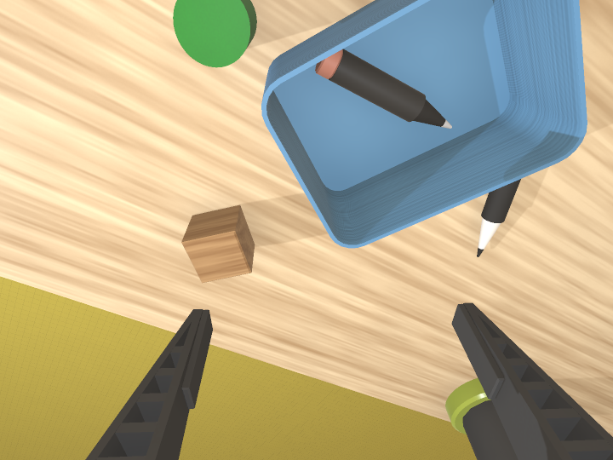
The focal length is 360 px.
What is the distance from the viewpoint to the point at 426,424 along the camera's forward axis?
5.858 feet

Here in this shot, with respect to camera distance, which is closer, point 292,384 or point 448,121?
point 448,121

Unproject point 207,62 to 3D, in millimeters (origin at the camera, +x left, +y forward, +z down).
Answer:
(45, 165, -76)

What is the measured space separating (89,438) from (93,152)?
1977 millimetres

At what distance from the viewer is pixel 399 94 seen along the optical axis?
8.10 inches

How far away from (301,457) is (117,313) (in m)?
1.937

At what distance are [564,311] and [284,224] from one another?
0.919 ft

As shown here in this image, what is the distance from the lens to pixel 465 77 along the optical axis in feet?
0.718

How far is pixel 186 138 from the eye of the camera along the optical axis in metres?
0.233

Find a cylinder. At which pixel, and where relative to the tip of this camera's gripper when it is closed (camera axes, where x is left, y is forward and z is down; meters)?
(214, 29), offset (0.050, 0.022, -0.120)

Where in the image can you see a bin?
[464, 73]

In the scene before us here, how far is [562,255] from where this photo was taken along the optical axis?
304 mm

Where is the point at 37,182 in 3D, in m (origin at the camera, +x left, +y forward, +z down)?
(0.180, 0.244, -0.032)

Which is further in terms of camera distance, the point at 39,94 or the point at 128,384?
the point at 128,384

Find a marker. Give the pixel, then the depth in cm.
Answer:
(379,88), 20.3 cm

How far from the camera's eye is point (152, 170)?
244 mm

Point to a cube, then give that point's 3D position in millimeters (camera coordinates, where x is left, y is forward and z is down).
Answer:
[220, 244], at (56, 235, 9)

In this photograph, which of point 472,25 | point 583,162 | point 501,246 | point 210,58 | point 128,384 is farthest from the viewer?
point 128,384

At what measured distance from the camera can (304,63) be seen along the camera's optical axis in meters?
0.150

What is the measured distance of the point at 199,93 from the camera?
8.60 inches

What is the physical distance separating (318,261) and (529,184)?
6.53 inches
